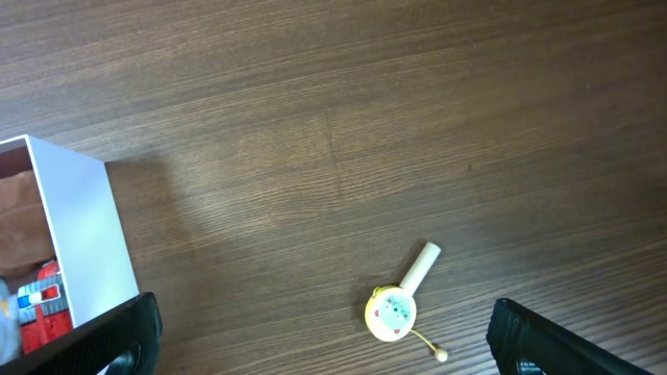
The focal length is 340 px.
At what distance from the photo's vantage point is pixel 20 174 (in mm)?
266

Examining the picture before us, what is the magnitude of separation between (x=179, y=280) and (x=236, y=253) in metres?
0.06

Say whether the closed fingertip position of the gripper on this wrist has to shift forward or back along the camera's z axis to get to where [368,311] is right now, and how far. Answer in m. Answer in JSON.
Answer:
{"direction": "forward", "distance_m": 0.212}

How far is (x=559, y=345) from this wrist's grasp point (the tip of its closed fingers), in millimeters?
54

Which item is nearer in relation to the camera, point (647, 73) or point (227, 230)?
point (227, 230)

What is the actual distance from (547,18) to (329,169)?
30.5 cm

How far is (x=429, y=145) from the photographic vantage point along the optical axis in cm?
35.3

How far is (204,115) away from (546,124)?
0.36m

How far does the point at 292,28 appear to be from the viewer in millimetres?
371

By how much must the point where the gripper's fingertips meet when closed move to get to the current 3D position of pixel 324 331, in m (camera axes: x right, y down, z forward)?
(-0.005, 0.104, 0.228)

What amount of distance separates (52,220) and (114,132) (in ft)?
0.43

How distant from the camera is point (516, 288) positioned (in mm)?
333

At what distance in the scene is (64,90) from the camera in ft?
1.16

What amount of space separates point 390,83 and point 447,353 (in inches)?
10.90

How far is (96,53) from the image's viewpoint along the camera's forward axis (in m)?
0.36

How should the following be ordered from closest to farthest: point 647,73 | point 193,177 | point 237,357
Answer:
1. point 237,357
2. point 193,177
3. point 647,73

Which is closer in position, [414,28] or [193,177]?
[193,177]

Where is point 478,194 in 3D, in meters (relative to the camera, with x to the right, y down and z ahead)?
(0.153, 0.008, 0.346)

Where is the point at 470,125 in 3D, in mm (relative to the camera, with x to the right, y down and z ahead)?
(149, -65, 358)

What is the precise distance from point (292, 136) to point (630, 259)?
1.203 feet

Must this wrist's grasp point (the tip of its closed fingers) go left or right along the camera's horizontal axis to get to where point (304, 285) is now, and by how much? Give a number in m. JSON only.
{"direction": "left", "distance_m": 0.025}

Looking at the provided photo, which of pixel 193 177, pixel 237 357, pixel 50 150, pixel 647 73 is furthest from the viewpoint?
pixel 647 73

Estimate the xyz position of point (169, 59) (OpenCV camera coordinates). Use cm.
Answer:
(-17.4, -13.7, 36.3)

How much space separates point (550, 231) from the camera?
34.3 centimetres

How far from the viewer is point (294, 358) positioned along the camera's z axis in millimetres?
318

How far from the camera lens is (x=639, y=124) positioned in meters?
0.36
